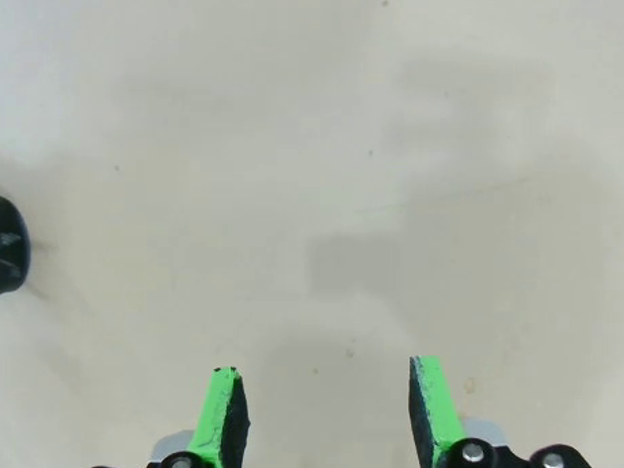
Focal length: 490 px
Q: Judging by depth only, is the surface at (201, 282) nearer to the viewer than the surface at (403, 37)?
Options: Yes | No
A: No
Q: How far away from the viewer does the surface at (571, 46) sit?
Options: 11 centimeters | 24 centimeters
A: 24 centimeters
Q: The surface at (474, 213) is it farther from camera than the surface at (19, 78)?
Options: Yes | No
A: No
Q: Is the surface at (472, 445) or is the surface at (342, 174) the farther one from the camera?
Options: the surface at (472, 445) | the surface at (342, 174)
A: the surface at (342, 174)
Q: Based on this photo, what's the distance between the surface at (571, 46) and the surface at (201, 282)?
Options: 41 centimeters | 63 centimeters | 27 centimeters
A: 27 centimeters
